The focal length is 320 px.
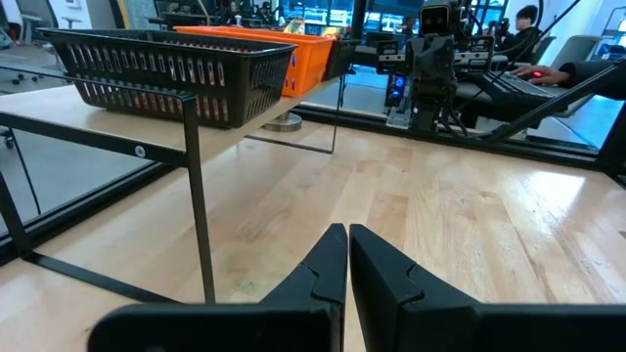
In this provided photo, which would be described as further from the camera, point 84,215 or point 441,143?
point 441,143

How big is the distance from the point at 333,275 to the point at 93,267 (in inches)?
12.54

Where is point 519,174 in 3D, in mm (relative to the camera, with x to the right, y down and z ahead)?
(386, -9, 593)

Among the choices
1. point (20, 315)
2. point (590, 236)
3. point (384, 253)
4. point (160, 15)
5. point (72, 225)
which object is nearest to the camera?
point (384, 253)

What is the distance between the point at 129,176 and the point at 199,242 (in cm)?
27.6

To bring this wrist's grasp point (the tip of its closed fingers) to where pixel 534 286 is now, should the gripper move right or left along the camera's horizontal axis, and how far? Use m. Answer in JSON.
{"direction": "right", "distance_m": 0.218}

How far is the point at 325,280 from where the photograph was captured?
67 millimetres

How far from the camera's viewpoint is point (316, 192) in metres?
0.465

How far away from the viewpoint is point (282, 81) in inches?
11.32

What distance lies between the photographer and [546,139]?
2.446 ft

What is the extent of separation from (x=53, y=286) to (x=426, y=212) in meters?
0.422

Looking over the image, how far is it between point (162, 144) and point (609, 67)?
2.578ft

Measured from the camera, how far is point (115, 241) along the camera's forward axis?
0.332 meters

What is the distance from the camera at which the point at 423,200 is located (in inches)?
18.44

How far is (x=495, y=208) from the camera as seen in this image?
46.6 centimetres

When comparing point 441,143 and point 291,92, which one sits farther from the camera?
point 441,143

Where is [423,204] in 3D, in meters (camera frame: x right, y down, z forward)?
(0.156, 0.037, 0.459)

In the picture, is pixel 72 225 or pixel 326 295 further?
pixel 72 225

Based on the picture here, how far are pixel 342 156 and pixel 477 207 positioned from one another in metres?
0.242

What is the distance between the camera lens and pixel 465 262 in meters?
0.352

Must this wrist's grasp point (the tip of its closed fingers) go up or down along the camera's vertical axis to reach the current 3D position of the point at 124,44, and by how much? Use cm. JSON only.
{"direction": "up", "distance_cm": 10.8}

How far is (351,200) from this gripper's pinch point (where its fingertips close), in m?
0.344

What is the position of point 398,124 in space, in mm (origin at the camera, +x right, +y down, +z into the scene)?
(197, -130, 752)

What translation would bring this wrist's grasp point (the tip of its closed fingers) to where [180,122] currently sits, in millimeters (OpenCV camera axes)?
(-109, -61, 122)

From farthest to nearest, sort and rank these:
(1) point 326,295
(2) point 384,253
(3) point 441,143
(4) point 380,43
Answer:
(3) point 441,143, (4) point 380,43, (2) point 384,253, (1) point 326,295

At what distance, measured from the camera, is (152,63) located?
0.209 m

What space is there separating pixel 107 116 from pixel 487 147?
701 mm
